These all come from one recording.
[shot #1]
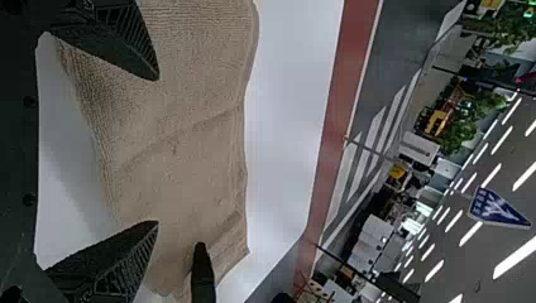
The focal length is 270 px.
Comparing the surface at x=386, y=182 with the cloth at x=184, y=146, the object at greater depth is the surface at x=386, y=182.
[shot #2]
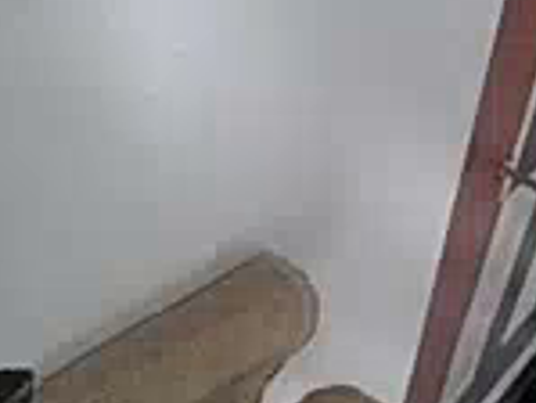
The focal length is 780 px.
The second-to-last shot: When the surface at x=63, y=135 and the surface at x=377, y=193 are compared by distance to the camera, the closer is the surface at x=63, y=135.
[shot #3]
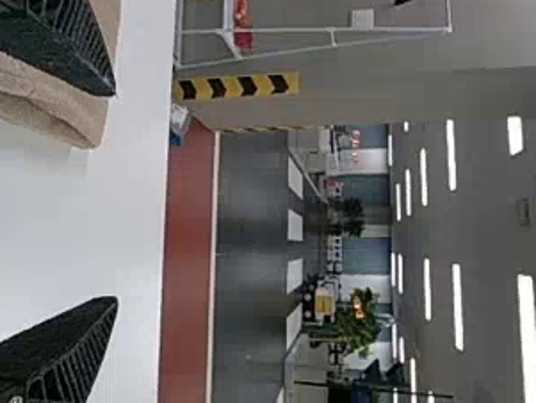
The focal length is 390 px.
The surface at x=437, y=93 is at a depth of 228.0 centimetres.
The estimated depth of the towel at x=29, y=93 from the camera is 30.5 centimetres.
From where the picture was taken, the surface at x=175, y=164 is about 254.6 centimetres away.
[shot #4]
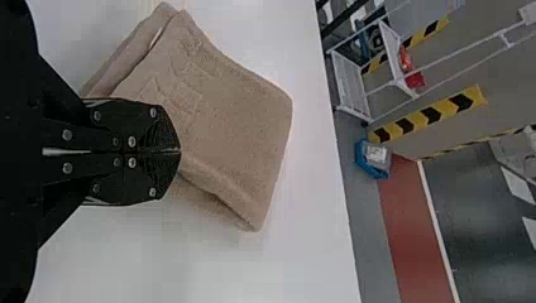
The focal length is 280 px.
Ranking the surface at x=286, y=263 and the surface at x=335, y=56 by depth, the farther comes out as the surface at x=335, y=56.
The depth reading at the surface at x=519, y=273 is 367.1 centimetres.
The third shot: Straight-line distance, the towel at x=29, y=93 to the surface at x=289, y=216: 672.6 centimetres.
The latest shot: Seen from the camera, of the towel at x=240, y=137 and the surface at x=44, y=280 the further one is the towel at x=240, y=137.
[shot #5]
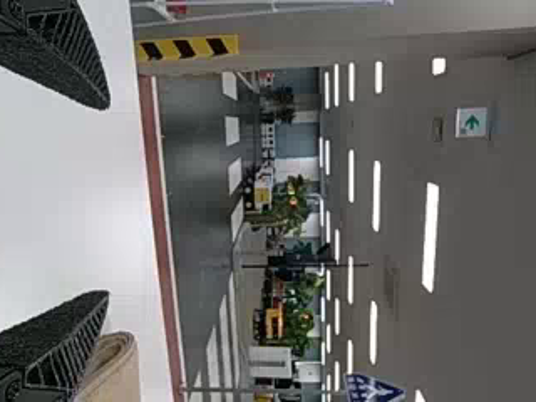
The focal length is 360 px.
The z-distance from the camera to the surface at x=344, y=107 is 655.5 centimetres.
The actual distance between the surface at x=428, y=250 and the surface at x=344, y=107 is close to 327.6 centimetres.
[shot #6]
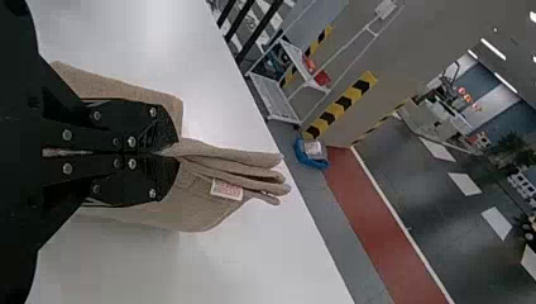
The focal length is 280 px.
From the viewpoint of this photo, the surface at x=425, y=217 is 336.7 centimetres away.
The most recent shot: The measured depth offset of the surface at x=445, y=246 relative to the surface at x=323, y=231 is 125.4 centimetres.
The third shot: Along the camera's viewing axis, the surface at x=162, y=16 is 59.9 centimetres out.
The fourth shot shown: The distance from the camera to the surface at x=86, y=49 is 26.1 centimetres.
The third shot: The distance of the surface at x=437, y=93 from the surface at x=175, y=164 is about 168.9 centimetres.
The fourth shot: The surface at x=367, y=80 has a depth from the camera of 240.2 centimetres.
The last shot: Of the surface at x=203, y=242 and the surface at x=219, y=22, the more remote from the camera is the surface at x=219, y=22.
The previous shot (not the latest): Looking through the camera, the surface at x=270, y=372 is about 663.2 centimetres away.
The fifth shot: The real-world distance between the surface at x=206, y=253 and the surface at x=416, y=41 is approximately 321.1 centimetres.
